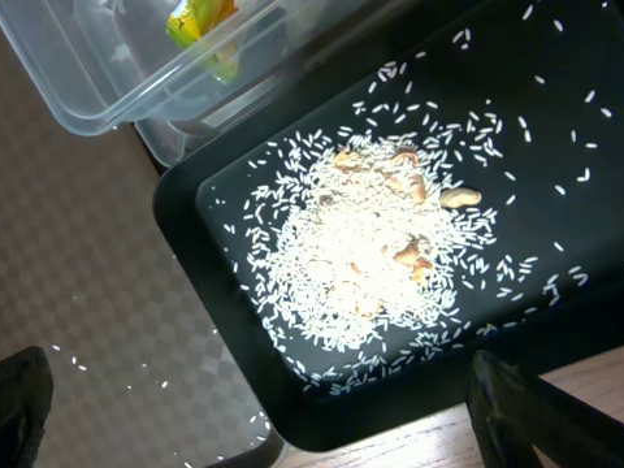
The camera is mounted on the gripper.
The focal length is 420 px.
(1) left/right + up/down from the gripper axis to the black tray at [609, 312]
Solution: 0.183 m right, 0.056 m down
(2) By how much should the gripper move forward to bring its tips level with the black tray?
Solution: about 0.109 m
